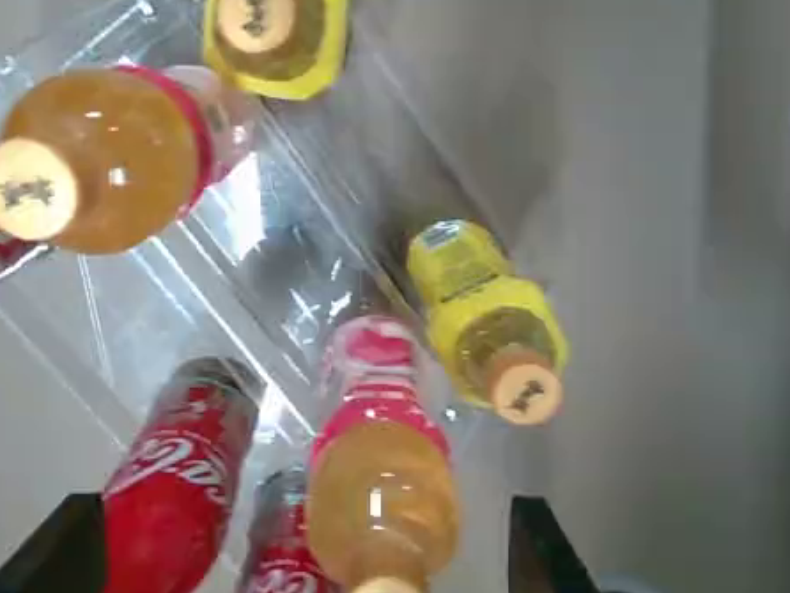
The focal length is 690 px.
Question: Verify: TCP axis passes within 5 centimeters of the cola bottle located at x=170, y=494.
A: No
B: Yes
Answer: A

Question: After a 4.7 centimeters push forward along its pointing axis, is the end effector still shy of the cola bottle located at x=170, y=494?
A: No
B: Yes
Answer: B

